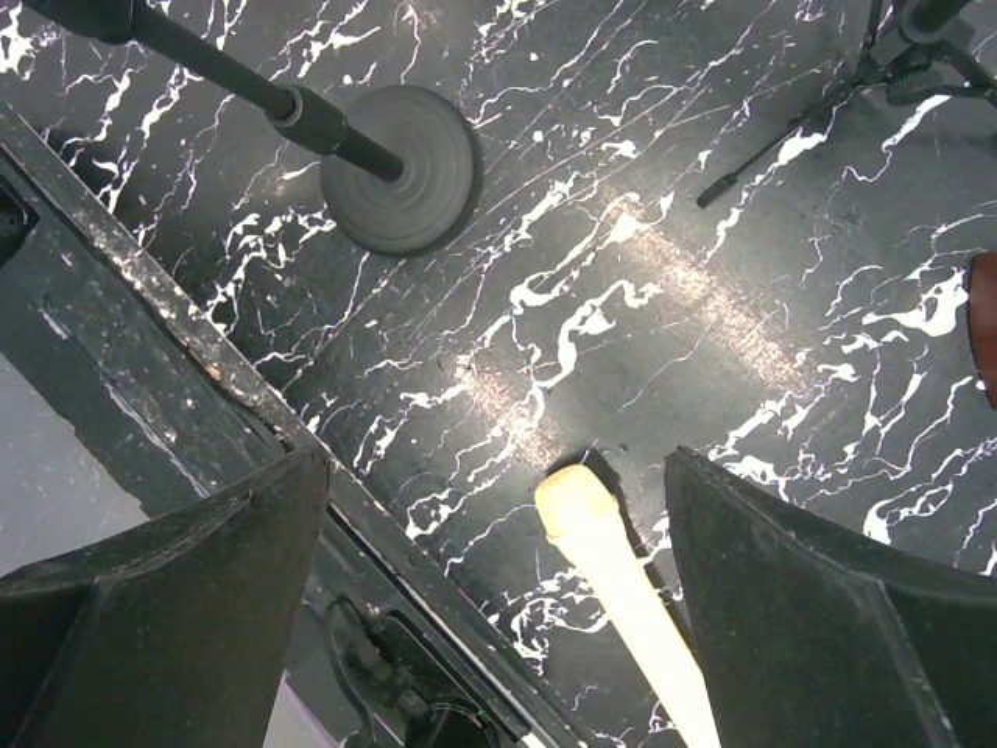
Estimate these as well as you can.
Prompt: Would moving the gripper left in the camera's view bring it closer to the cream microphone located at 580,513?
Response: no

Prompt: Dragging the tripod stand located at 926,31 to the left in the image: toward the centre or away from the centre?
Response: toward the centre

Prompt: Suppose the lens faces south horizontally: is the tripod stand located at 926,31 more to the west or east of the image centre?
Response: west

